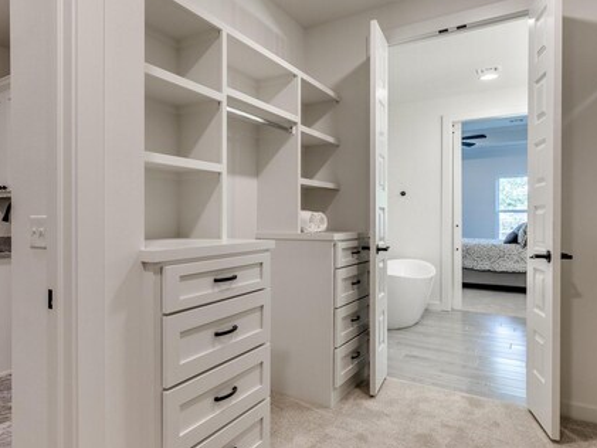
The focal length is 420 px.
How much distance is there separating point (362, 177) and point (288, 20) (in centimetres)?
131

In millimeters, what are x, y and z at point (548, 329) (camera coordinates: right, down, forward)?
(1279, 548, 2296)

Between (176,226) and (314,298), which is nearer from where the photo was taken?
(176,226)

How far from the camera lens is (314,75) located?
3376 millimetres

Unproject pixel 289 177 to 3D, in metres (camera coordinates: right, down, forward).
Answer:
(-0.06, -0.30, 2.73)

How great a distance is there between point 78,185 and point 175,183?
105 centimetres

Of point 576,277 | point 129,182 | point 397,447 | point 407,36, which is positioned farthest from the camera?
point 407,36

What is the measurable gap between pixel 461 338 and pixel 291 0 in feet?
10.8

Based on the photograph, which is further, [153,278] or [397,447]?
[397,447]

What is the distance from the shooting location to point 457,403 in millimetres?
2644

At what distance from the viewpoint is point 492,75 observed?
475 centimetres

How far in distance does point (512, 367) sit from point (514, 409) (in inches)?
31.5

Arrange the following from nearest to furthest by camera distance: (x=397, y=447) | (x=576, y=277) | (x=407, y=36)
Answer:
1. (x=397, y=447)
2. (x=576, y=277)
3. (x=407, y=36)

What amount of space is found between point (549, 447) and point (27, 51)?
287cm

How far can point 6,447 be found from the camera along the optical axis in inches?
77.9

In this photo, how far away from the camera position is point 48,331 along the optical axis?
1.14 metres

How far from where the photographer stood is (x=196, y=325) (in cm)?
141

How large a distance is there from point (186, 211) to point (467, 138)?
296 inches

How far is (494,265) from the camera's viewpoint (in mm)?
6857

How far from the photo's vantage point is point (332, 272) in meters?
2.53

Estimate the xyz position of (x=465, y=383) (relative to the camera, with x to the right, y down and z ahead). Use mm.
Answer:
(1131, 1093, 2985)

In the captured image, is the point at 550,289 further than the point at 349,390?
No

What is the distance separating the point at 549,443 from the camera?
2.23 m
